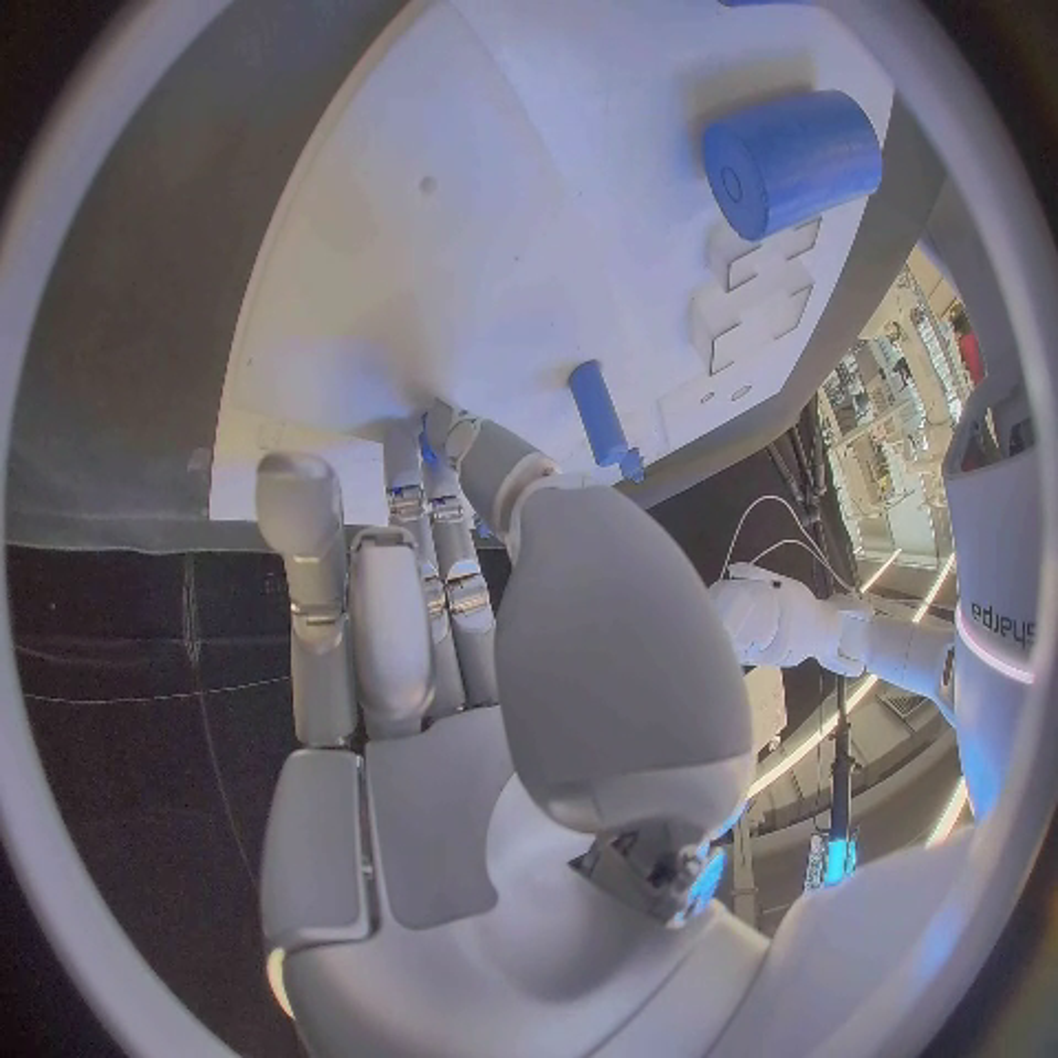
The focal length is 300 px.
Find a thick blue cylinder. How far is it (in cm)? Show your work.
Location: (596, 408)
Opposite edges: (581, 363), (615, 464)
Size in pixels = √((615 - 581)² + (464 - 363)²) = 107 px
Physical size ≈ 4.4 cm
Distance from the camera = focal length · physical size / size in pixels = 300 · 4.4 / 107 = 12.3 cm
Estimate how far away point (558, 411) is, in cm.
18.0
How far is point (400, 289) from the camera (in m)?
0.08
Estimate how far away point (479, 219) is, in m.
0.07
